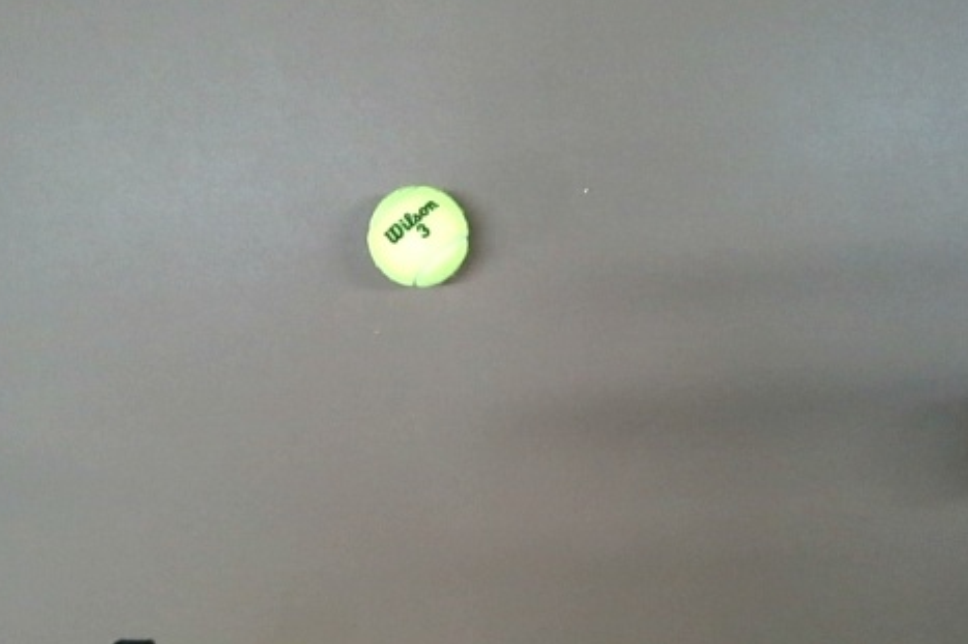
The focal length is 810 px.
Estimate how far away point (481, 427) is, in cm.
61.3
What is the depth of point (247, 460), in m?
0.627
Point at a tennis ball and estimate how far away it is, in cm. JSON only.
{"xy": [419, 224], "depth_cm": 52.4}
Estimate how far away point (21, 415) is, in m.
0.627
